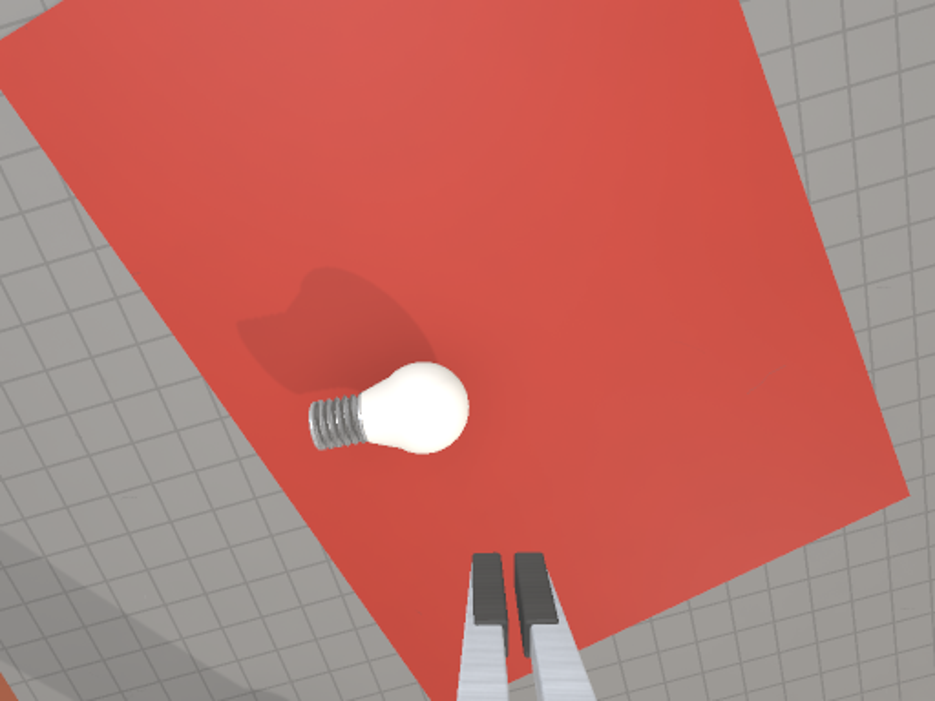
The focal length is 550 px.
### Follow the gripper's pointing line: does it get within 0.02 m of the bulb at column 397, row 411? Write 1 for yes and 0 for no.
0

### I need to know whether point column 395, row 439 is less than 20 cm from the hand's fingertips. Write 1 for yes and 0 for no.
1

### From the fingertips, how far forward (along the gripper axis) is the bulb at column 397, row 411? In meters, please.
0.125 m

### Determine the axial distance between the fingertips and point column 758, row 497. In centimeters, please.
17.5 cm

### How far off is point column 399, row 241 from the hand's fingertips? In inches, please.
7.3 in

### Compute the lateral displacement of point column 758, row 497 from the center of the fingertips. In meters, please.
right 0.166 m

